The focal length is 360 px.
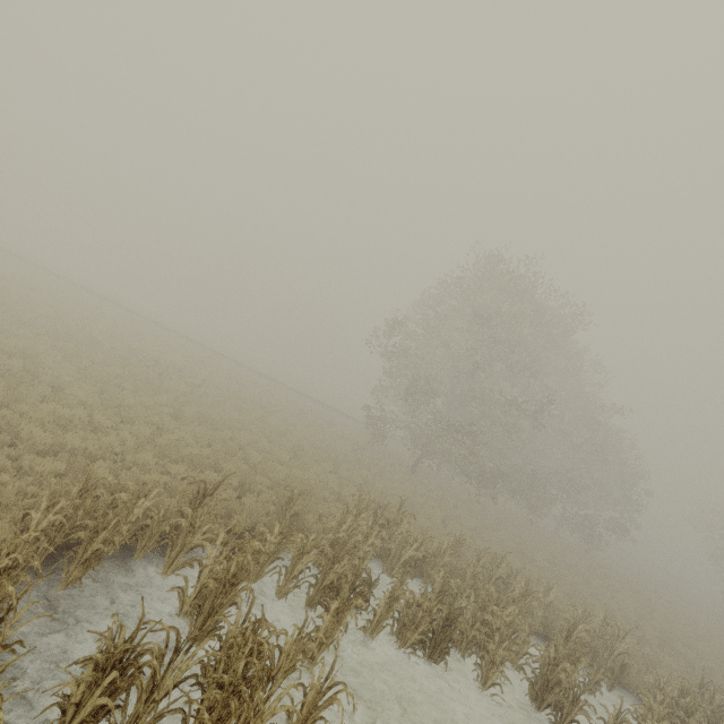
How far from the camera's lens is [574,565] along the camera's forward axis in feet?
78.8

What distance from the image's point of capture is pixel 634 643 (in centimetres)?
1359

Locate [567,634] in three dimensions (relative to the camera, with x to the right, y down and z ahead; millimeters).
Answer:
(5809, 7698, 10242)

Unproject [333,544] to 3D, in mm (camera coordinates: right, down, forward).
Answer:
(-743, 4708, 9328)

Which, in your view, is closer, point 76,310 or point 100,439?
point 100,439

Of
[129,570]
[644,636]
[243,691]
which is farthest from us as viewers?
[644,636]

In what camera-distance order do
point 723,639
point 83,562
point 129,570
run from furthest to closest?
point 723,639, point 129,570, point 83,562

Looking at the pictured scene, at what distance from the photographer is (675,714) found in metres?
9.00

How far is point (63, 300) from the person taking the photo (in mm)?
26297

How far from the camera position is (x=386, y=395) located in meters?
31.7

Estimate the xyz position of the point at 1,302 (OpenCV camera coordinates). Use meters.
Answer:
(-17.54, -2.89, 17.62)

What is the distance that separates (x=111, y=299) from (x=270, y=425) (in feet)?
96.2

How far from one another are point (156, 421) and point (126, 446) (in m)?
2.38

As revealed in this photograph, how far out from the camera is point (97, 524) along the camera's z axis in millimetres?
5355

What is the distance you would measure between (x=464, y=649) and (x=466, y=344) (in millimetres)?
17595

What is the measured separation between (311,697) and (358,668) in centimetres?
299

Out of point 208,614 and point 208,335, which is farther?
point 208,335

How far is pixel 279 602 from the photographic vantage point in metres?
7.86

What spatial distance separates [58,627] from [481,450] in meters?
20.9

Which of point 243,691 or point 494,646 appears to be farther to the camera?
point 494,646

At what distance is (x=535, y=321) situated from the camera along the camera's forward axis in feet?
80.9

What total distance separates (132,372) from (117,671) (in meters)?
15.6

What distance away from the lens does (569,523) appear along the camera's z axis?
3167 centimetres
